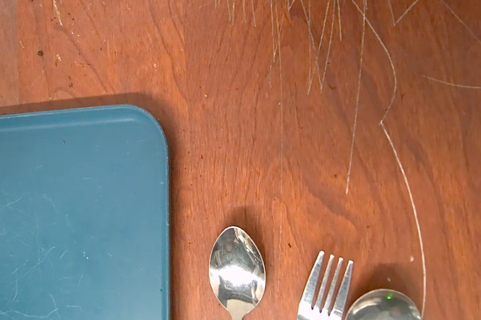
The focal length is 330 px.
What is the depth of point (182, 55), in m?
0.230
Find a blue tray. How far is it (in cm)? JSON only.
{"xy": [23, 203], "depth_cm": 25.9}
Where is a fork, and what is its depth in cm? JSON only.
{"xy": [320, 316], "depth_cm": 18.7}
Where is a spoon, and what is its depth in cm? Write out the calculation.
Location: (236, 262)
Endpoints: (215, 294), (264, 269)
Size in pixels = √((264 − 215)² + (294 − 269)²) = 55 px
True size ≈ 3.4 cm
Distance = focal length × true size / size in pixels = 330 × 3.4 / 55 = 20.4 cm
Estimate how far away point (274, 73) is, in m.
0.209
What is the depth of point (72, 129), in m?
0.251
